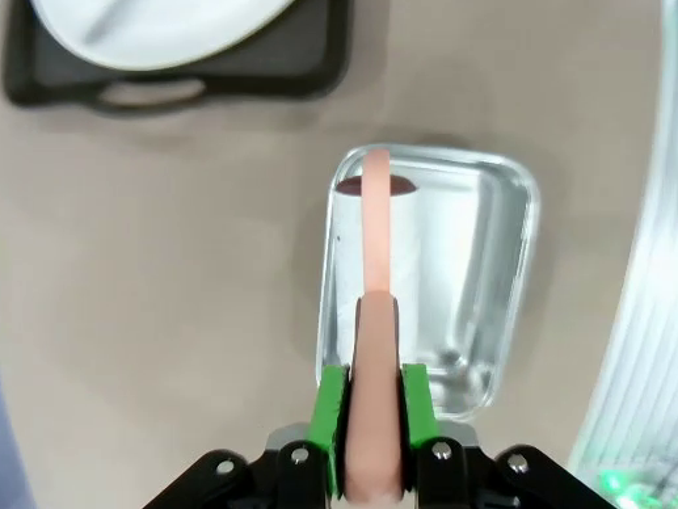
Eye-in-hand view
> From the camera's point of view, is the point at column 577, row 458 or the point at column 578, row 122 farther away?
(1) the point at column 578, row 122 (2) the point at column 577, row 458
2
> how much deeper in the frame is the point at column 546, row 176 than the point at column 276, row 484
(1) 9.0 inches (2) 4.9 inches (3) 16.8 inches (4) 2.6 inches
1
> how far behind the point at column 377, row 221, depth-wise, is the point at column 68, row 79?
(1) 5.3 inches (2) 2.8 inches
1
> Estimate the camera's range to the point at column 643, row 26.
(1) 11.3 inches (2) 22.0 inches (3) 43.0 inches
1
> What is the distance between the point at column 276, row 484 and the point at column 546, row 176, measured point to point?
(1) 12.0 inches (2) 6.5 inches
1
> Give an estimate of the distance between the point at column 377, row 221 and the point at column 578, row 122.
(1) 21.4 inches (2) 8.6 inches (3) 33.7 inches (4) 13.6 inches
2
